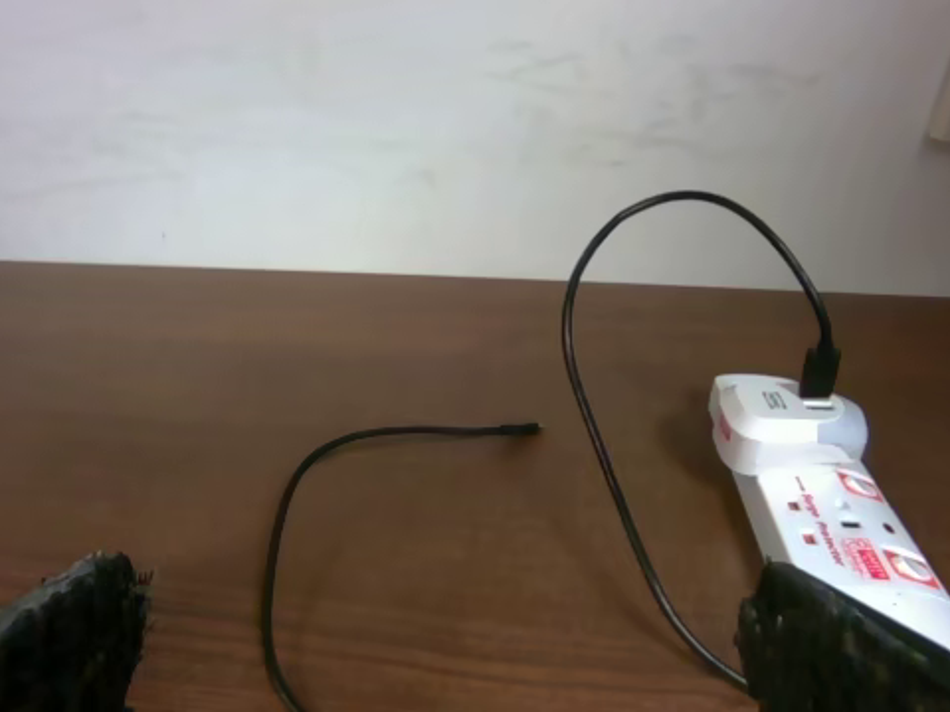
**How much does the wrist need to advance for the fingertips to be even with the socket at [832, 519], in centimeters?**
18.4 cm or so.

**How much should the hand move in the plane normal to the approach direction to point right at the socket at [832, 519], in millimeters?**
Move 189 mm to the right and 135 mm down.

